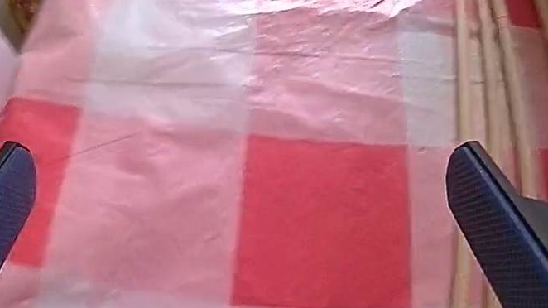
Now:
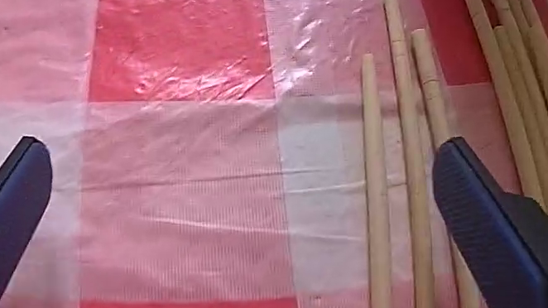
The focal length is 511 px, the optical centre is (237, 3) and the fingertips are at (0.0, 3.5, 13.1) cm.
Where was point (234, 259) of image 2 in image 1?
[365, 115]
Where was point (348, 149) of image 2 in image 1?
[444, 53]
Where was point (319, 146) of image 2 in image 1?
[424, 48]
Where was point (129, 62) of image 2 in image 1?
out of view
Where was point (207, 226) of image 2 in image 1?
[347, 89]
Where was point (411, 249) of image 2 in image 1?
[487, 128]
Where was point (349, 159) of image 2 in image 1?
[445, 59]
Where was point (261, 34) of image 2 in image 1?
out of view
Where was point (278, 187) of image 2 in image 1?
[397, 70]
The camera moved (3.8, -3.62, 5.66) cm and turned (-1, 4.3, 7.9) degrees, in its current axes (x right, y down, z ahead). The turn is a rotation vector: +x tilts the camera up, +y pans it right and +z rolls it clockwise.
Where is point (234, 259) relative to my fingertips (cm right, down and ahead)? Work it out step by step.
In image 1: (365, 115)
Lens distortion: too large to triangulate
Estimated depth ≈ 12.2 cm
Right of the camera ≈ -0.1 cm
Down from the camera ≈ 6.7 cm
From the fingertips = (right, down, depth) - fingertips = (-0.1, 6.7, 12.2) - (0.0, 3.5, 13.1) = (-0.1, 3.2, -0.9) cm
If I closed now, would that point be between the fingertips? no
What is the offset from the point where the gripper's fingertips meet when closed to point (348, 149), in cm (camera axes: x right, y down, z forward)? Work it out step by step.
In image 1: (444, 53)
Lens distortion: large, but it mostly cancels out here
Corrected for the turn = (444, 53) rotated by (1, -4.3, -7.9) degrees = (405, 17)
Disparity in y = 17 - 149 = -132 px
Pixels from centre = 17 - 3 = 14 px
Depth = (focal length × move down - pixels from centre × move ahead) / disparity = (511 × (-3.62) - 14 × 5.66) / (-132) = (-1849.82 - 79.24) / (-132) = -1929.06 / (-132) = 14.6 cm
Right of the camera ≈ 3.3 cm
Down from the camera ≈ 4.4 cm
From the fingertips = (right, down, depth) - fingertips = (3.3, 4.4, 14.6) - (0.0, 3.5, 13.1) = (3.3, 0.9, 1.5) cm
If I closed now, would that point be between the fingertips? maybe
